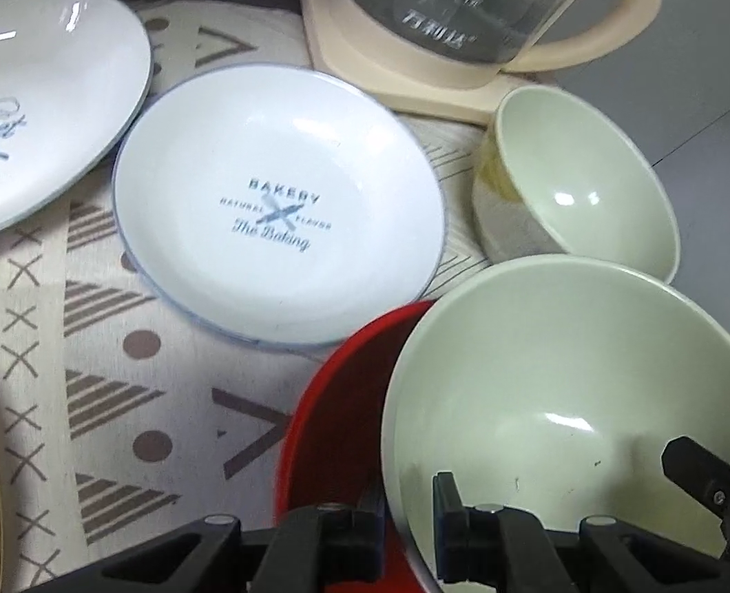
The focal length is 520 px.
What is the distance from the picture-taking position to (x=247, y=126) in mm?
272

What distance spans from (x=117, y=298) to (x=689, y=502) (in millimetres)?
262

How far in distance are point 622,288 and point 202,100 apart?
0.735 ft

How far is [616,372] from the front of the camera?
0.615 feet

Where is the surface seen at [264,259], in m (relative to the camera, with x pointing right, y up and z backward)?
(-0.050, 0.019, -0.253)

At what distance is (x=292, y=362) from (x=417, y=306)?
0.08m

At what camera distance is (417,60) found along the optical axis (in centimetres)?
30.4

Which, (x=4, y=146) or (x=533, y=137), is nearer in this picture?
(x=4, y=146)

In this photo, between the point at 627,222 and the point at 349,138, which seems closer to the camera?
the point at 349,138

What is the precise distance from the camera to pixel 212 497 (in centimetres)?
20.1

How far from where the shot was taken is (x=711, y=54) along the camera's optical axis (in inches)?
22.46

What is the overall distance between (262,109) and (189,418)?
17.1cm

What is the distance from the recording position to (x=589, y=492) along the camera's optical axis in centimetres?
18.4

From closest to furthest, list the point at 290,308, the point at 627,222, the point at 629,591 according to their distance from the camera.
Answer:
the point at 629,591, the point at 290,308, the point at 627,222

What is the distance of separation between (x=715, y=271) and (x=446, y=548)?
3.078 feet

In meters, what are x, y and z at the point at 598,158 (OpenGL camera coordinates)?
(0.160, 0.101, -0.325)

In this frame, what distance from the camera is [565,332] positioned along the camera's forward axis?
0.614 feet

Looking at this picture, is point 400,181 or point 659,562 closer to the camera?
point 659,562

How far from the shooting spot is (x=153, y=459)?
0.20 m

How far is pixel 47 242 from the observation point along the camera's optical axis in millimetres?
216

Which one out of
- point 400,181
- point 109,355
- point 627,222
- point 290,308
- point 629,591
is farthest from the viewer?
point 627,222

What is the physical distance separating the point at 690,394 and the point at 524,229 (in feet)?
0.39

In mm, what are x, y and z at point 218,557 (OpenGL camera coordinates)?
(-26, -43, -77)
